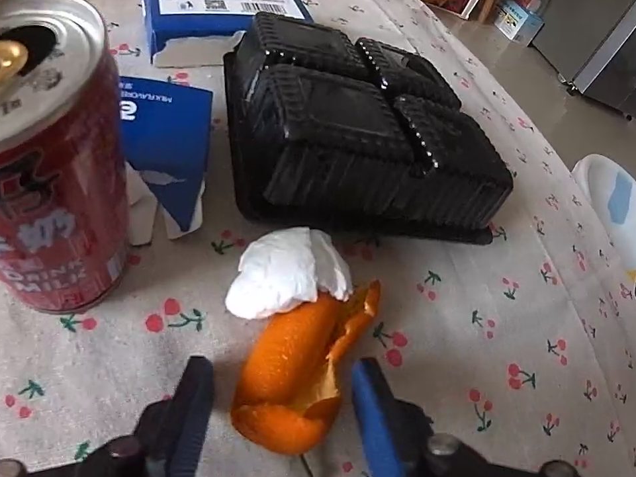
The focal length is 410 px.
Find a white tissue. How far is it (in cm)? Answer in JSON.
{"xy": [289, 265], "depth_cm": 11.8}
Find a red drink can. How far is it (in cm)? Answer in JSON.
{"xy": [2, 112], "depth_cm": 5.3}
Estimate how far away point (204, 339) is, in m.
0.128
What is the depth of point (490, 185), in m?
0.139
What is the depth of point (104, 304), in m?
0.126
